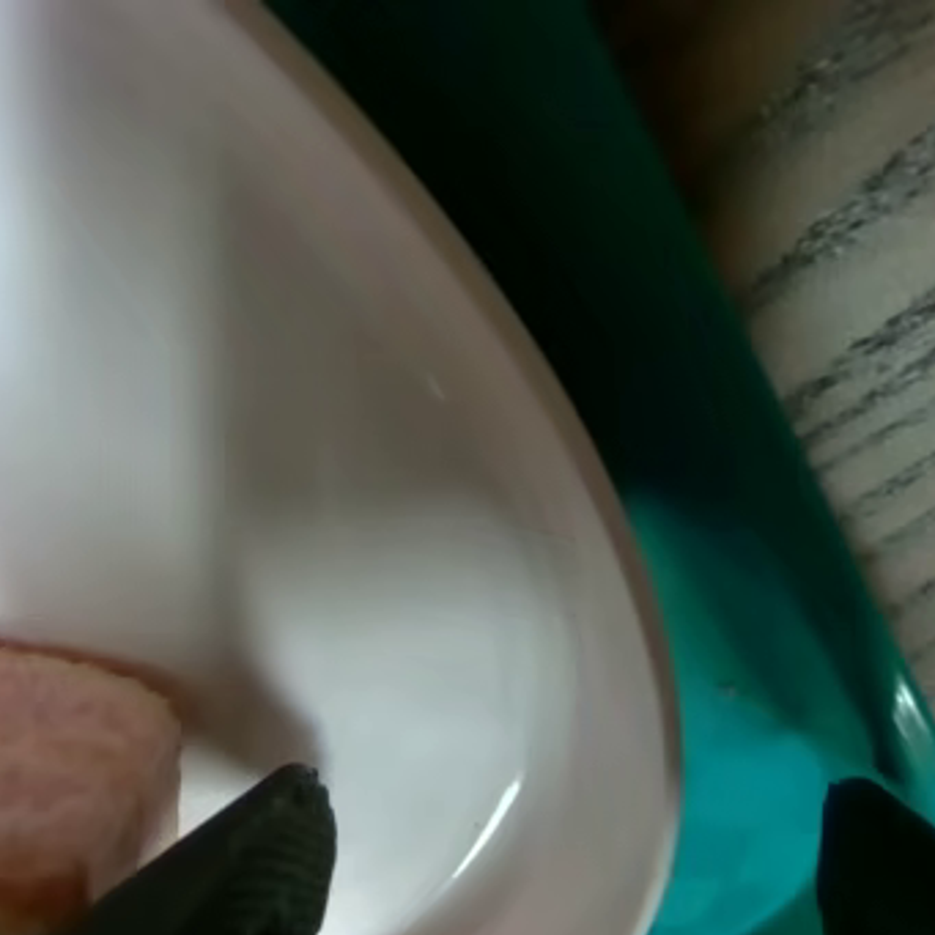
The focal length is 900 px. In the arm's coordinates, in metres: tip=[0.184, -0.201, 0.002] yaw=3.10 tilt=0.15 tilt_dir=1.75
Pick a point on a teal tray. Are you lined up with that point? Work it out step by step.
Teal tray: at (481, 80)
Going straight down, the gripper lands at: (569, 811)
Offset right in the image ~ -0.007 m
Offset up in the image ~ 0.070 m
Image right, in the arm's axes = (cos(yaw), sin(yaw)) = (cos(3.10), sin(3.10)) = (-0.999, 0.042)
Image up, in the arm's axes = (-sin(yaw), cos(yaw)) = (-0.042, -0.999)
Move = offset right * image right + offset up * image up = -0.007 * (-0.999, 0.042) + 0.070 * (-0.042, -0.999) = (0.004, -0.070) m
New position = tip + move = (0.184, -0.201) + (0.004, -0.070) = (0.188, -0.271) m
Distance to move = sqrt(0.004**2 + (-0.070)**2) = 0.070 m
Lined up (within 0.02 m)? 0.070 >= 0.02, so no
